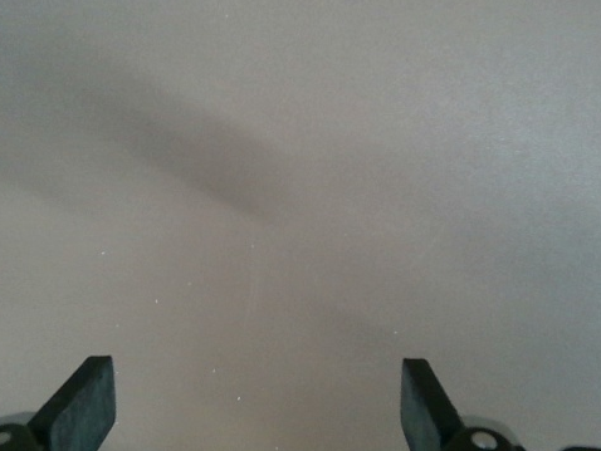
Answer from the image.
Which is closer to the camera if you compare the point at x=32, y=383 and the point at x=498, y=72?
the point at x=498, y=72
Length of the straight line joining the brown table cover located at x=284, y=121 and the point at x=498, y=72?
11.2 centimetres
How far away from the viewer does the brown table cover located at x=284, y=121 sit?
25.6 centimetres
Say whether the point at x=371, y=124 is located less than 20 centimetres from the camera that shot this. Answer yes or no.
no
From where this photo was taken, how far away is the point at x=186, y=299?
29.5 centimetres
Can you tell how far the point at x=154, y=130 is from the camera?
25.7 centimetres
